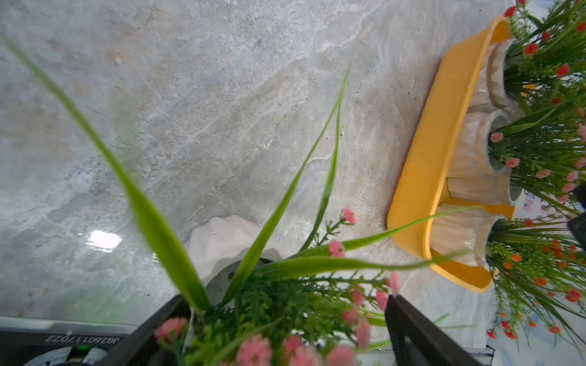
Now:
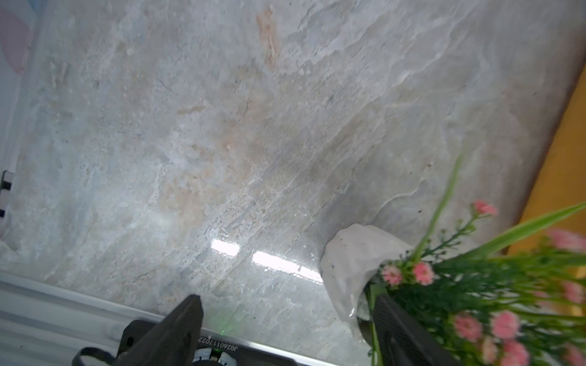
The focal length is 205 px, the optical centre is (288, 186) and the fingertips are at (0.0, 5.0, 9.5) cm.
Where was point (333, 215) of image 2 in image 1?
[255, 171]
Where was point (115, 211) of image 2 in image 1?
out of view
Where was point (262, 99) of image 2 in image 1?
[174, 13]
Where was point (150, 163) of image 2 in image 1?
out of view
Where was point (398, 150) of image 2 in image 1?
[318, 114]
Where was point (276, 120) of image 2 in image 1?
[193, 45]
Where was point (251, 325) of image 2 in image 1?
[142, 306]
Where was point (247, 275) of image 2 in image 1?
[139, 240]
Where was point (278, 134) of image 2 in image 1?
[194, 63]
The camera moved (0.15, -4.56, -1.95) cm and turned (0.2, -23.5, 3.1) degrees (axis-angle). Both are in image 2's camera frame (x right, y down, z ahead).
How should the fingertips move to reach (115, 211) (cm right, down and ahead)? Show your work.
Same point in image 1: out of view, so can't triangulate
Estimated depth ≈ 21.2 cm
Right of the camera ≈ -18.0 cm
Down from the camera ≈ 2.4 cm
Offset = (right, down, depth) − fingertips = (-18.0, 2.4, 21.2) − (0.0, 5.0, 9.5) = (-18.0, -2.6, 11.7) cm
Would closing now pinch that exact spot? no
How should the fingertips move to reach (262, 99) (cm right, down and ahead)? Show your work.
Same point in image 1: (174, 13)
Lens distortion: small
With the camera's turn undone = (174, 13) rotated by (-0.2, 23.5, -3.1) degrees = (261, 40)
Disparity in y = 40 − 99 = -59 px
Pixels from centre = 40 − 186 = -146 px
Depth = (focal length × move down − pixels from centre × move ahead) / disparity = (205 × (-4.56) − (-146) × (-1.95)) / (-59) = (-934.8 − 284.7) / (-59) = -1219.5 / (-59) = 20.7 cm
Right of the camera ≈ -2.6 cm
Down from the camera ≈ -8.2 cm
Offset = (right, down, depth) − fingertips = (-2.6, -8.2, 20.7) − (0.0, 5.0, 9.5) = (-2.6, -13.2, 11.2) cm
Would closing now pinch that exact spot? no
